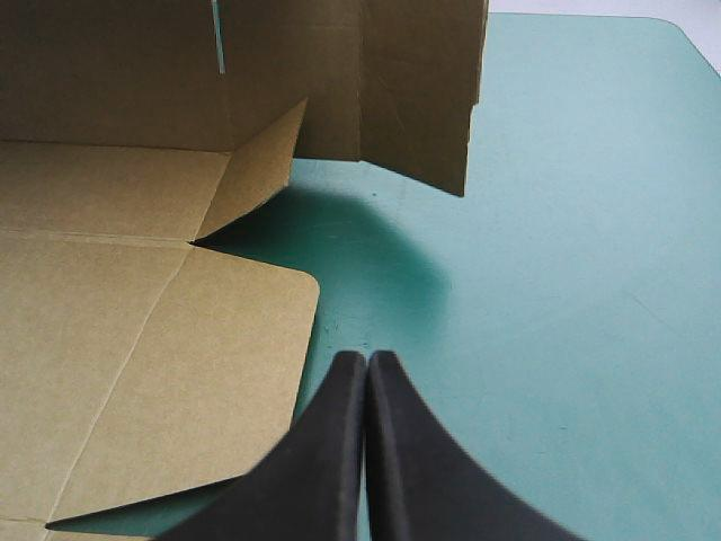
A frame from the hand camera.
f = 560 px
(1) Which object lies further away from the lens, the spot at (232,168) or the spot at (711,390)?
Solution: The spot at (232,168).
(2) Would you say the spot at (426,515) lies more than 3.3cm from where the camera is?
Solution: Yes.
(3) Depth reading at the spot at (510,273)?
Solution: Roughly 36.0cm.
